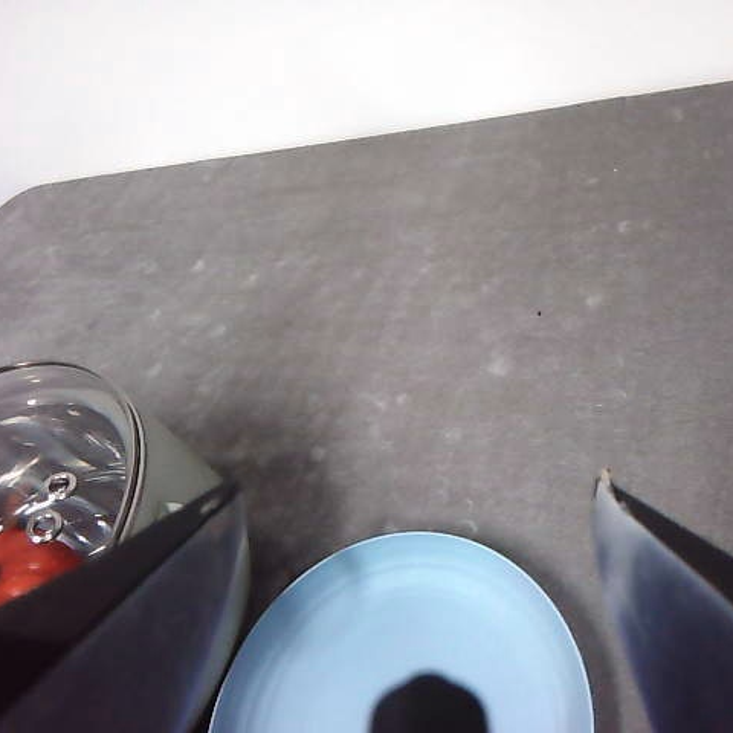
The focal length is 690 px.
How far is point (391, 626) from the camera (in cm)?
39.3
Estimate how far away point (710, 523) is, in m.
0.38
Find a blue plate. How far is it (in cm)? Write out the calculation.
Position in the image: (394, 610)
Edges: (251, 632), (570, 632)
Size in pixels = 570 - 251 = 319 px
Real size: about 17.8 cm
Distance = focal length * real size / size in pixels = 690 * 17.8 / 319 = 38.5 cm
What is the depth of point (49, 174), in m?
0.95
